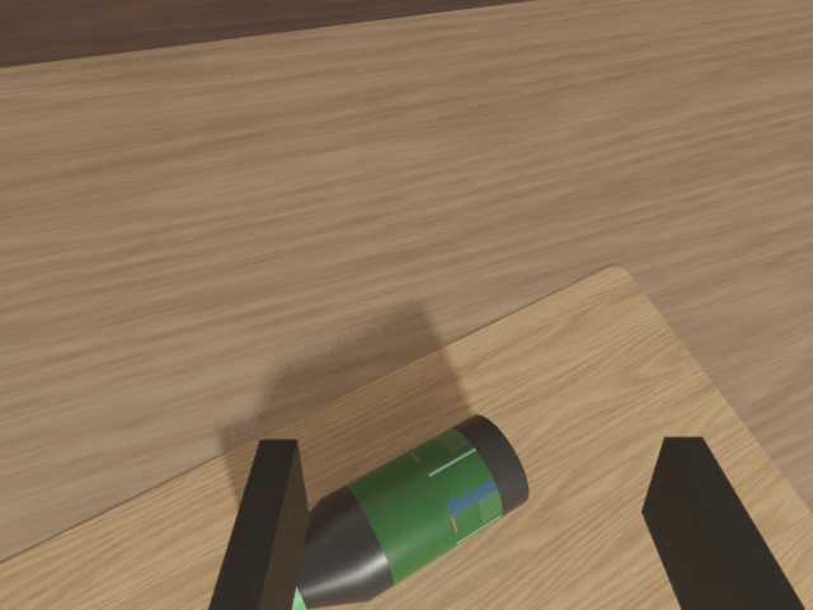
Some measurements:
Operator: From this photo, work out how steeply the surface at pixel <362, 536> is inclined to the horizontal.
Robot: 0°
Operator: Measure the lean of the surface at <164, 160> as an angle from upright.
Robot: 90°
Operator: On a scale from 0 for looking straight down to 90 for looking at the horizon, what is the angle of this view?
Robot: 28°
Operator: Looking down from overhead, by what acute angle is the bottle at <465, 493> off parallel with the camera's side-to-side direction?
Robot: 29°
